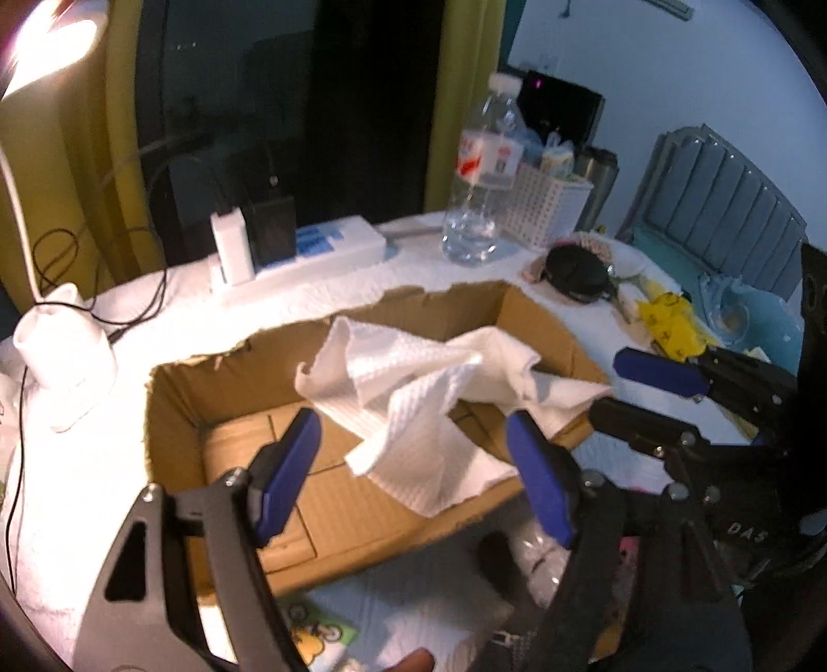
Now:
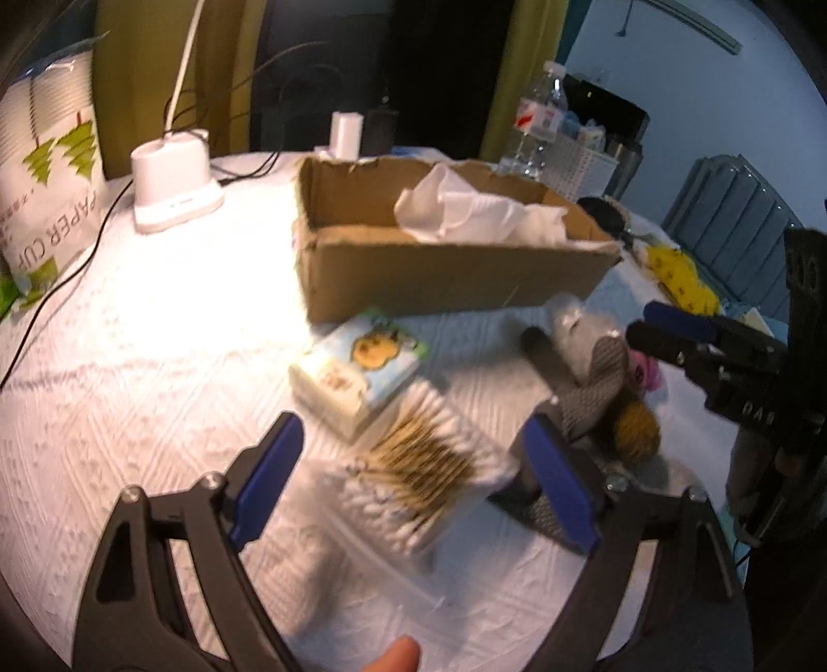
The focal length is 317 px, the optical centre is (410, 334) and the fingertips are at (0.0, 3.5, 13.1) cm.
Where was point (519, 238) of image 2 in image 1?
[472, 396]
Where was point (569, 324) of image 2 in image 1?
[531, 561]
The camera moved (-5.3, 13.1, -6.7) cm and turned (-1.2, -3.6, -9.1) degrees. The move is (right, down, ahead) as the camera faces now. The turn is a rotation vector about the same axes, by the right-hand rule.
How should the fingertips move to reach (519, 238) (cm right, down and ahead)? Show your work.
Same point in image 1: (472, 396)
Lens distortion: small
With the camera's turn undone = (472, 396) rotated by (1.2, 3.6, 9.1) degrees = (482, 401)
Parallax in y = 401 − 238 = 163 px
Pixels from centre = 401 − 334 = 67 px
Depth = (focal length × move down − pixels from centre × move ahead) ÷ parallax = (317 × 13.1 − 67 × (-6.7)) ÷ 163 = (4152.7 − (-448.9)) ÷ 163 = 4601.6 ÷ 163 = 28.2 cm
Right of the camera ≈ 10.5 cm
Down from the camera ≈ -9.2 cm
Offset = (right, down, depth) − fingertips = (10.5, -9.2, 28.2) − (0.0, 3.5, 13.1) = (10.5, -12.7, 15.1) cm
Between the fingers? no
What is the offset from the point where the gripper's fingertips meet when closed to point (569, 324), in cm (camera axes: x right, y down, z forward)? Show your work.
Same point in image 1: (531, 561)
Lens distortion: too large to triangulate
Estimated depth ≈ 19.1 cm
Right of the camera ≈ 10.5 cm
Down from the camera ≈ -0.6 cm
Offset = (right, down, depth) − fingertips = (10.5, -0.6, 19.1) − (0.0, 3.5, 13.1) = (10.5, -4.1, 6.0) cm
Between the fingers? no
